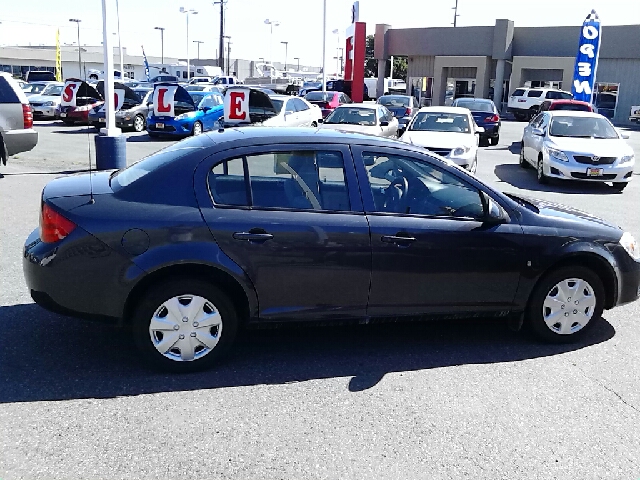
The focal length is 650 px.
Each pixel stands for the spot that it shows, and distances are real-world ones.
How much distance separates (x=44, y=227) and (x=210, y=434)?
1791mm

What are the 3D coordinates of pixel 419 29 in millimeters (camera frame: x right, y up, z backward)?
(6919, 14637, -45281)

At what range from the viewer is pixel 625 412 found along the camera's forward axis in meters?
4.10

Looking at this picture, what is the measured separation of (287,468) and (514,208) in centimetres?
263

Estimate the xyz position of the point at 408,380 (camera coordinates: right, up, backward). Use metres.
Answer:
(0.60, -0.96, -4.43)

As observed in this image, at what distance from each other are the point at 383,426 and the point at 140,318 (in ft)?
5.58

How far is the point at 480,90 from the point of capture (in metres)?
43.7

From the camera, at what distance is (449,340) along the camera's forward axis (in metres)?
5.19

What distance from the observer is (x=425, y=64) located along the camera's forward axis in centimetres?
4753

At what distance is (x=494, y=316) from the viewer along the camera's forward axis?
502 centimetres

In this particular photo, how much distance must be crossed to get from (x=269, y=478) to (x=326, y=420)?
667mm

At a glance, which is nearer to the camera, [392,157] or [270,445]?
[270,445]

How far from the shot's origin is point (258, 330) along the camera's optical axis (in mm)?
5211

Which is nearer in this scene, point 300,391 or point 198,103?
point 300,391

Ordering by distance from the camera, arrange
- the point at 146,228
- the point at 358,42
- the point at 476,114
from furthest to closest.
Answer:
the point at 358,42 > the point at 476,114 > the point at 146,228

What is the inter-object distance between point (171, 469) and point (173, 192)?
5.79 feet

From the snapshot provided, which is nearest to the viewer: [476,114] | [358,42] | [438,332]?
[438,332]

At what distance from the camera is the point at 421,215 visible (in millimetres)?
4684

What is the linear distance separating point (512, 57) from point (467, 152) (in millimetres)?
32809

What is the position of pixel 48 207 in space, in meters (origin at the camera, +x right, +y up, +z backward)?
(-1.80, 0.22, -4.33)

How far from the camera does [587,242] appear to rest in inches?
196

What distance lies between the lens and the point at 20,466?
10.8 feet

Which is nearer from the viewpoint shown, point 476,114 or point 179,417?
point 179,417
